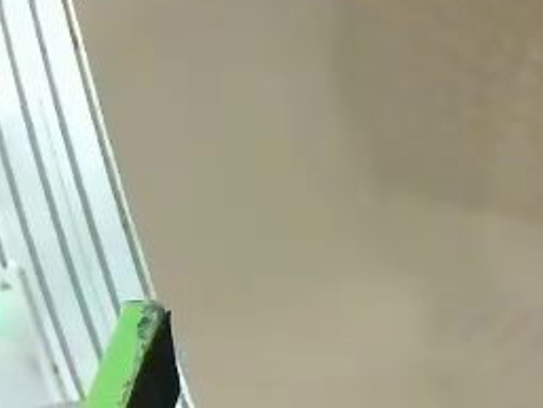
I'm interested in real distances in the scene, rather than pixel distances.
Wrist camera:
How far from the spot at pixel <372, 237> is the spot at pixel <360, 62>?
It's about 126 millimeters.
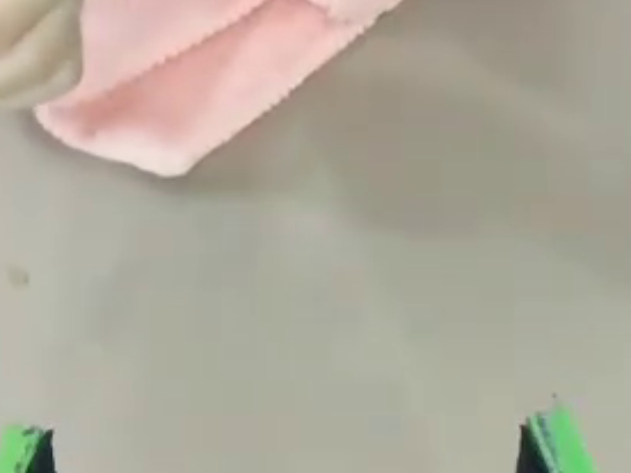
How far from the spot at pixel <1, 412> is the spot at pixel <625, 65>?
It's about 529 millimeters.
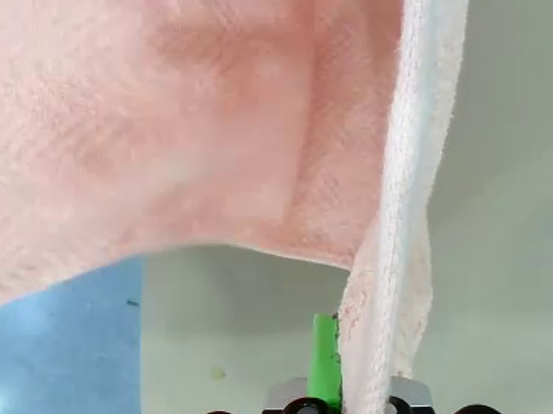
How far from the spot at pixel <63, 347> is the spot at pixel <180, 394>?
It's about 1530 millimeters.
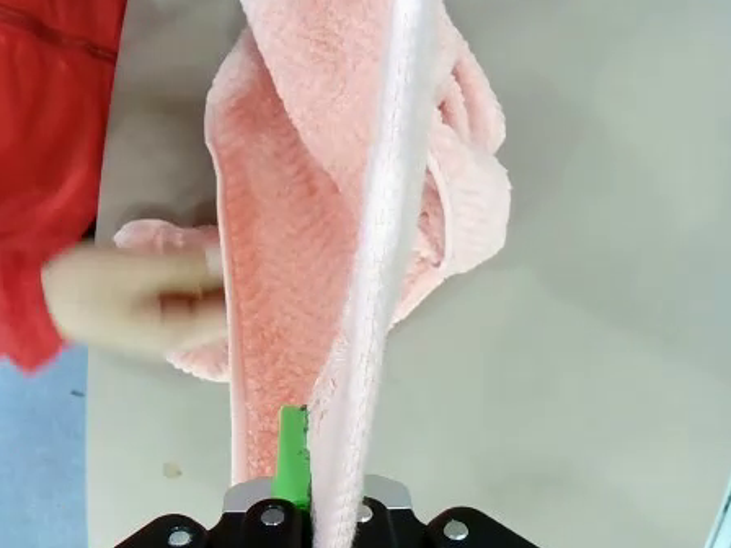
How far from the spot at pixel <527, 361> is the spot at pixel <710, 405>?
It's about 163 millimeters.
